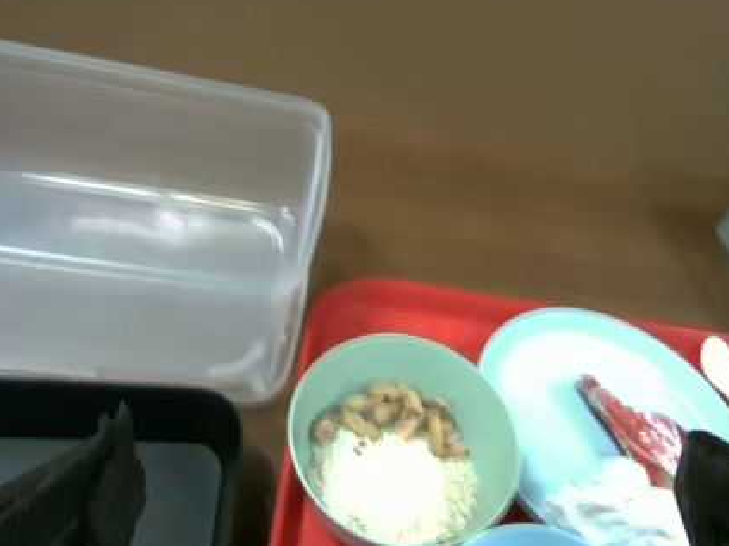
Determine the left-right offset of the white plastic spoon from the fingertips.
23.6 centimeters right

Looking at the image, how far left or right of the fingertips is the smooth pale green bowl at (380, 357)?
1.7 centimeters left

The gripper must shift which way to line up with the plate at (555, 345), left or right?
right

How much reach is still needed along the approach axis to get level with the plate?
about 26.7 centimeters

Quick check: fingertips to the white plastic spoon, along the approach axis, how far?
about 26.7 centimeters

